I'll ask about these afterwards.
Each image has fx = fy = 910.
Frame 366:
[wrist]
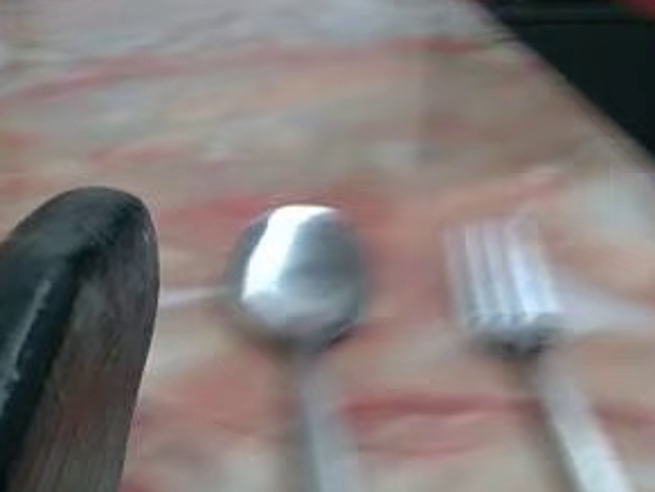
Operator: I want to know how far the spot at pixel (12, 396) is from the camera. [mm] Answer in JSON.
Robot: {"estimate_mm": 60}
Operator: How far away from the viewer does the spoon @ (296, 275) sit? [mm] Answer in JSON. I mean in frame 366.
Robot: {"estimate_mm": 256}
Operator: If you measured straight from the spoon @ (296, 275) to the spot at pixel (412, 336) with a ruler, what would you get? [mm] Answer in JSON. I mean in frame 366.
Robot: {"estimate_mm": 37}
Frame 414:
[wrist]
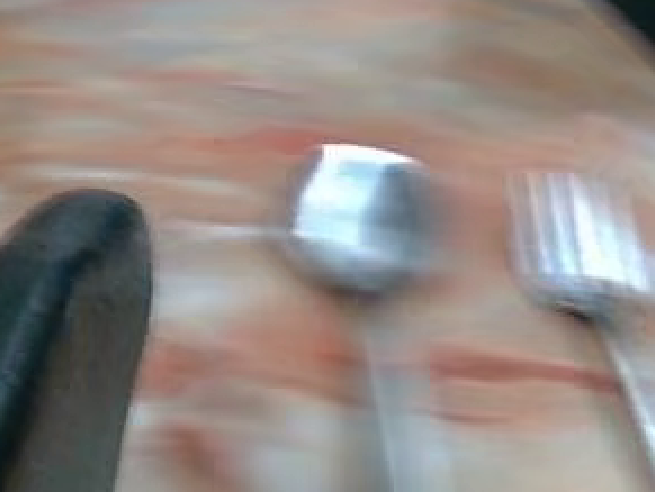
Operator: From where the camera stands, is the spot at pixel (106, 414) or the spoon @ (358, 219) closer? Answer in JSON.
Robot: {"estimate": "spot at pixel (106, 414)"}
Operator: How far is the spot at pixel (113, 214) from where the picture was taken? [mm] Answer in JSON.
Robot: {"estimate_mm": 94}
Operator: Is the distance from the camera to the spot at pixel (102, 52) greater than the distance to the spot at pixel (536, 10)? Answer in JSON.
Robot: {"estimate": false}
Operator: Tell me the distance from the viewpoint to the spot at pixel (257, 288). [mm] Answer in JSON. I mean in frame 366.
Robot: {"estimate_mm": 253}
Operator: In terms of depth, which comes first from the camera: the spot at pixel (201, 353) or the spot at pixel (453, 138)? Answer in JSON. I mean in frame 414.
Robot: {"estimate": "spot at pixel (201, 353)"}
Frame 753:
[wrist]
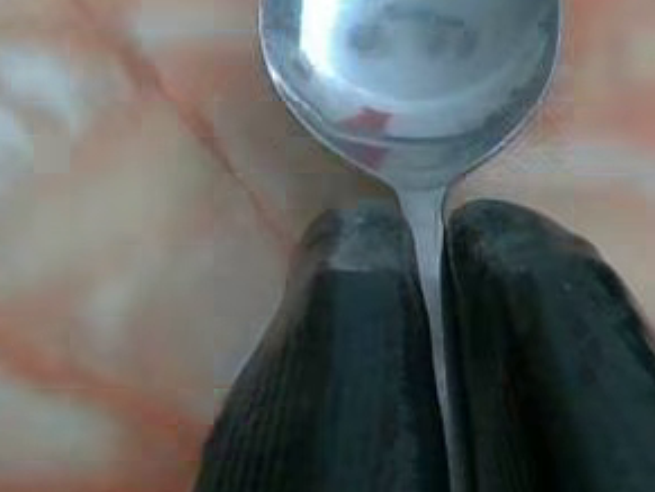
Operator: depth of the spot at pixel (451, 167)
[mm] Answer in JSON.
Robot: {"estimate_mm": 128}
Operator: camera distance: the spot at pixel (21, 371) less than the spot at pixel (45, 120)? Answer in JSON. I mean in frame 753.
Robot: {"estimate": true}
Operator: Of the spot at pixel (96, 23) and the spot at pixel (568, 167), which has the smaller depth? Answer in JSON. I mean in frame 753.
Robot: {"estimate": "spot at pixel (568, 167)"}
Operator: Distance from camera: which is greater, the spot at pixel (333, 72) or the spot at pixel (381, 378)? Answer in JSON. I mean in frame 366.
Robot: {"estimate": "spot at pixel (333, 72)"}
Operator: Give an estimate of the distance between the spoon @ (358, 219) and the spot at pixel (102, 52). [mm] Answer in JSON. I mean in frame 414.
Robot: {"estimate_mm": 197}
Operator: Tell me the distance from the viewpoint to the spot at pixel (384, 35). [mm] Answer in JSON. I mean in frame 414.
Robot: {"estimate_mm": 435}
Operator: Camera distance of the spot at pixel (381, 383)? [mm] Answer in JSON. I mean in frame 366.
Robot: {"estimate_mm": 235}
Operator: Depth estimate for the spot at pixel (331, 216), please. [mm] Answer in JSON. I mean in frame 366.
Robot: {"estimate_mm": 278}
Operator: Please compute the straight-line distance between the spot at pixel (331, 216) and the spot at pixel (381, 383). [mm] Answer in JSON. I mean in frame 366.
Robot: {"estimate_mm": 63}
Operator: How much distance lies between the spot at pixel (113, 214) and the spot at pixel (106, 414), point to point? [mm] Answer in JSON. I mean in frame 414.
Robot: {"estimate_mm": 22}
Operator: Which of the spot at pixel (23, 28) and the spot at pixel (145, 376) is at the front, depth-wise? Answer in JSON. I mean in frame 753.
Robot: {"estimate": "spot at pixel (145, 376)"}
